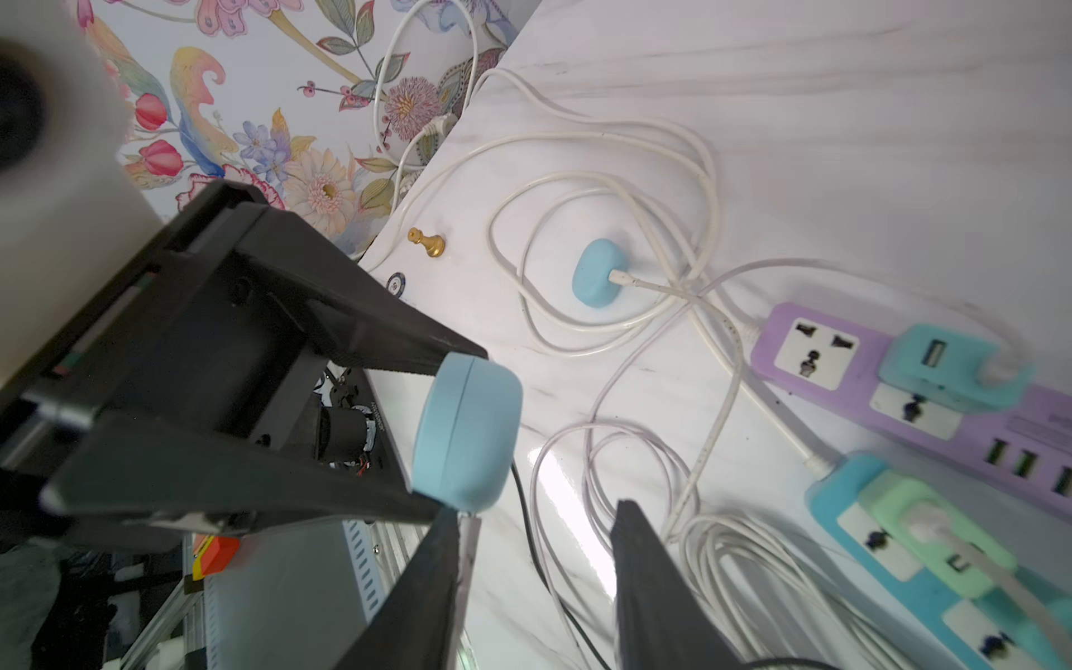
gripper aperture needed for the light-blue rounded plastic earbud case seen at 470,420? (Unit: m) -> 0.024 m
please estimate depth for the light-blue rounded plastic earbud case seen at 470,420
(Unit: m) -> 0.092 m
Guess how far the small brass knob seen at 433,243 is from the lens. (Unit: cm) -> 49.6 cm
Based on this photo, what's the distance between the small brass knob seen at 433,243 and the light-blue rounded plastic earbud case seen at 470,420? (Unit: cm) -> 43.4 cm
